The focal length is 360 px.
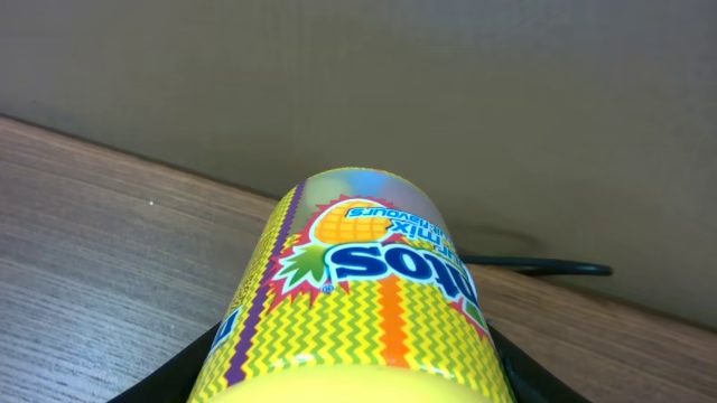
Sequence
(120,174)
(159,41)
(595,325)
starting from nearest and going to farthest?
1. (159,41)
2. (595,325)
3. (120,174)

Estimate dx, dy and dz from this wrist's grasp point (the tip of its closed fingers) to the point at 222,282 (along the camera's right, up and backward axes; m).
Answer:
(-0.084, -0.018, -0.136)

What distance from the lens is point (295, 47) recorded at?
0.616ft

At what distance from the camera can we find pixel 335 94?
20.2 centimetres

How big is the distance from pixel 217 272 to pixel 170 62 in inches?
5.27

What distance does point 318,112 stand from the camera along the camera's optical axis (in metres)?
0.21

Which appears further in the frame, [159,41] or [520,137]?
[159,41]

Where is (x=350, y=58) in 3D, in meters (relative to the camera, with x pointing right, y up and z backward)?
(-0.003, 0.071, -0.183)

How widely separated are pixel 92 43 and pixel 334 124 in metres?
0.16

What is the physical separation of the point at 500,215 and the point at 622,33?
12.0cm

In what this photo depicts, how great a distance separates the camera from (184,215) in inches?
10.21

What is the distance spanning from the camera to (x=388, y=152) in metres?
0.22

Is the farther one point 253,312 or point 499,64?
point 499,64

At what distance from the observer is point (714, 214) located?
18.7 centimetres

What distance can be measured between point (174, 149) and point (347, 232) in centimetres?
25.3

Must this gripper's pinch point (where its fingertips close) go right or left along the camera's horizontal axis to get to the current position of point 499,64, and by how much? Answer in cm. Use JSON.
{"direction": "right", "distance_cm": 6.5}

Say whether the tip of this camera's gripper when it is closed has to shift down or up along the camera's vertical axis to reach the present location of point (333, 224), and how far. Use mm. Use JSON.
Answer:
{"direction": "up", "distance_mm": 30}

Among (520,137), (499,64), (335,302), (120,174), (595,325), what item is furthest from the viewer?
(120,174)

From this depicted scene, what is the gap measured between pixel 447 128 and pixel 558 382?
0.15 m

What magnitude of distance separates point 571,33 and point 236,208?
225 mm

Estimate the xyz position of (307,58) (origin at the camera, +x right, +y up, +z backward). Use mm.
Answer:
(-25, 74, -190)

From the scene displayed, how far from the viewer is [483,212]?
235 mm

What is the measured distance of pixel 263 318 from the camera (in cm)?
6.1

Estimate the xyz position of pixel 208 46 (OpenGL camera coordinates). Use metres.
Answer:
(-0.082, 0.086, -0.203)

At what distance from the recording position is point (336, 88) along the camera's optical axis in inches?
7.84

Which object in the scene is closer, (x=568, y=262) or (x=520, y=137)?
(x=520, y=137)

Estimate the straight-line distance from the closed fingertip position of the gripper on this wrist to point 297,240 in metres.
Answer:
0.03
